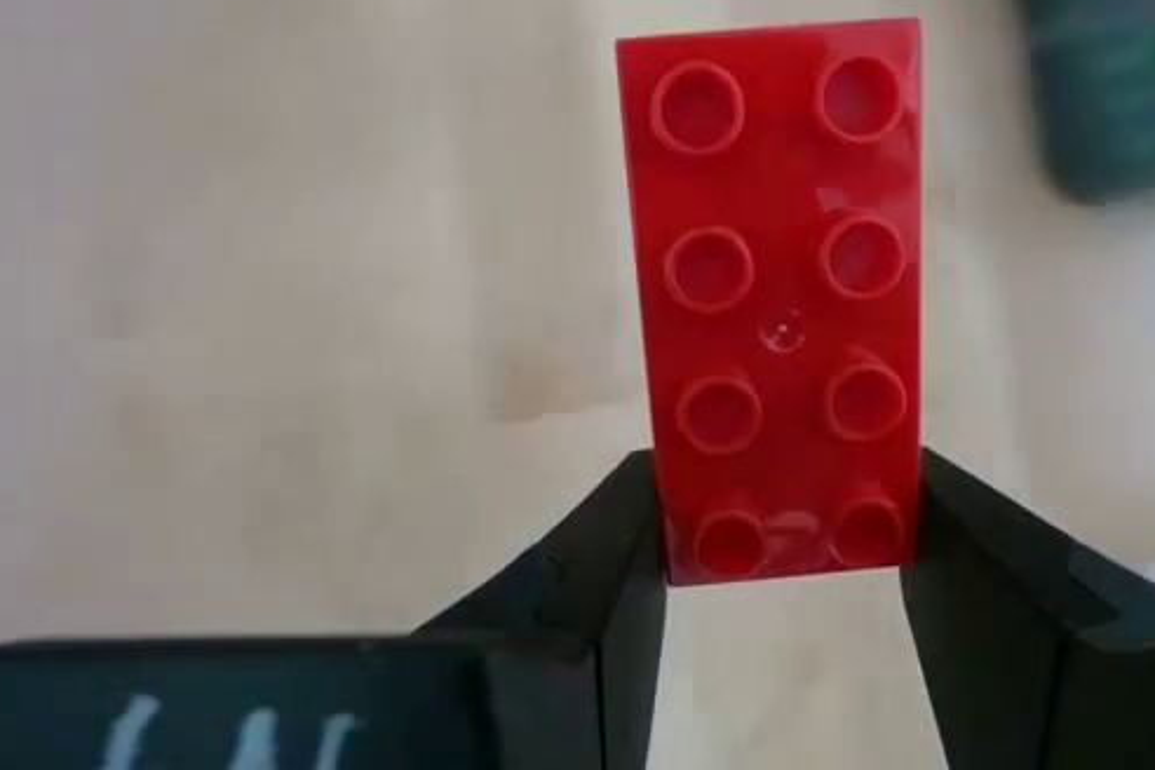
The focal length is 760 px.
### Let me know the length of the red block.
6 cm

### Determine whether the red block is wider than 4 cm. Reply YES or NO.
NO

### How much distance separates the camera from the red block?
8 cm

